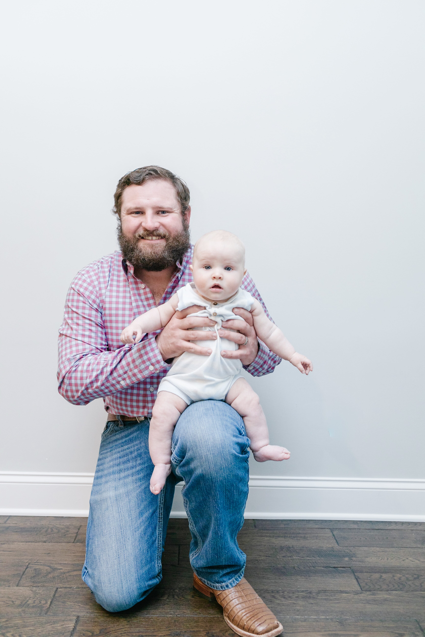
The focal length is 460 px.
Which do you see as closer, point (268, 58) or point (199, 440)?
point (199, 440)

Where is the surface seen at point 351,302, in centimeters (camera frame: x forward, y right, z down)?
(205, 62, -7)

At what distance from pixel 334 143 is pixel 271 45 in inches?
18.9

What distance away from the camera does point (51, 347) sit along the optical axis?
2.06 m

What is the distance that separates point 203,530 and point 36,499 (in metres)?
1.07

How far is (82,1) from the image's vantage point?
1.88 meters

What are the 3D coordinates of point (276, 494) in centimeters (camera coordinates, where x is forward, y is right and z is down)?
(210, 29, 81)

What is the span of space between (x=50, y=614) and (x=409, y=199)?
6.78 feet

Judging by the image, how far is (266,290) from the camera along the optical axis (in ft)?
6.68

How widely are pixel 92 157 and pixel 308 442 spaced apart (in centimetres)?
159

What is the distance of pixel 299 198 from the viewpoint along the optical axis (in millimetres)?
1981

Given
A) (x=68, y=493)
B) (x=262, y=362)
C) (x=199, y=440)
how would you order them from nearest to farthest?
(x=199, y=440) → (x=262, y=362) → (x=68, y=493)

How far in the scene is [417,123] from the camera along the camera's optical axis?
1.96 meters

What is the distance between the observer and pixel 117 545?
4.82 feet

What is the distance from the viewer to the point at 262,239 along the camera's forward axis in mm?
2002

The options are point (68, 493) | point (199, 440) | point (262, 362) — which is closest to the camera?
point (199, 440)

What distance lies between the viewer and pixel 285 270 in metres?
2.02

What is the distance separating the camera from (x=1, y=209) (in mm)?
1990

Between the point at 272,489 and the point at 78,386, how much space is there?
3.57 feet

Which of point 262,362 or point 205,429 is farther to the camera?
point 262,362

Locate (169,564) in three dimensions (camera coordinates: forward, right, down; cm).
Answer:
(169, -16, 91)

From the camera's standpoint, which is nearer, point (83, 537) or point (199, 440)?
point (199, 440)

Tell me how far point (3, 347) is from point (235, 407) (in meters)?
1.18
